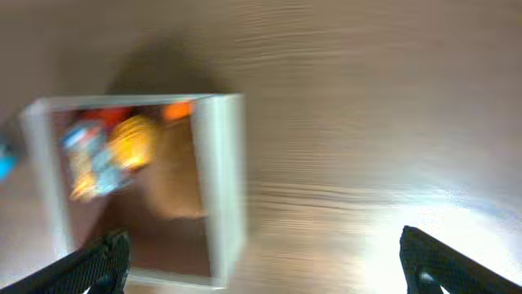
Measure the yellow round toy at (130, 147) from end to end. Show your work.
True span ≈ 6.2 cm
Edges: (126, 169), (138, 115)
Span in the image = √((138 - 126)² + (169 - 115)²) = 55 px
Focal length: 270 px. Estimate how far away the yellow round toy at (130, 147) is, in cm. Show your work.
Distance from the camera = focal length · true span / span in the image = 270 · 6.2 / 55 = 30.4 cm
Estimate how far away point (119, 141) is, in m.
0.287
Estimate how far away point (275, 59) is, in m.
0.296
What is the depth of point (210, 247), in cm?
34.2
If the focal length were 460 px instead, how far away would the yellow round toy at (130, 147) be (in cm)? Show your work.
Distance from the camera = focal length · true span / span in the image = 460 · 6.2 / 55 = 51.9 cm
